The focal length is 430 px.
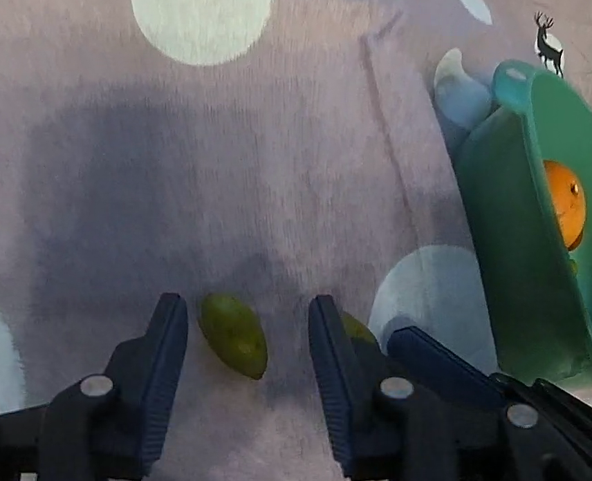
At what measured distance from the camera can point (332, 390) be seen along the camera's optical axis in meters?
0.087

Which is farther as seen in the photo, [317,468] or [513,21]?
[513,21]

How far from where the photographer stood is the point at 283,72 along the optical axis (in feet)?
0.620

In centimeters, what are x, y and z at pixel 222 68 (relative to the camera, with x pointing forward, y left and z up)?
(17.5, 3.2, 7.6)

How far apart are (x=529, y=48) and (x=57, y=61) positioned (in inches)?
20.65

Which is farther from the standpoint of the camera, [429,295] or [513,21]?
[513,21]

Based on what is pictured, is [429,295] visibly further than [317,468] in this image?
Yes

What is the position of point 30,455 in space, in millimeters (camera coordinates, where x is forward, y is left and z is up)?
(61, 49, -43)

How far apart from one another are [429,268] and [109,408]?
0.465 feet

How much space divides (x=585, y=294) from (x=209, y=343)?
0.293 metres

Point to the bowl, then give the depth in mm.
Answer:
(496, 197), 186 mm

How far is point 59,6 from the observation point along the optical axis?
0.434 ft

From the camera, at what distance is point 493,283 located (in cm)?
18.4

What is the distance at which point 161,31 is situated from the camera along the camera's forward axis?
158 millimetres

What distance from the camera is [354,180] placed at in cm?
18.5

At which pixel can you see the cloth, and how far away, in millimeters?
[47,94], 132 millimeters

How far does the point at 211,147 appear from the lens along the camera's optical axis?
0.541 feet

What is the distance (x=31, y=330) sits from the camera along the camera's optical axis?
0.114m

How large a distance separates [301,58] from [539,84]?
0.150m
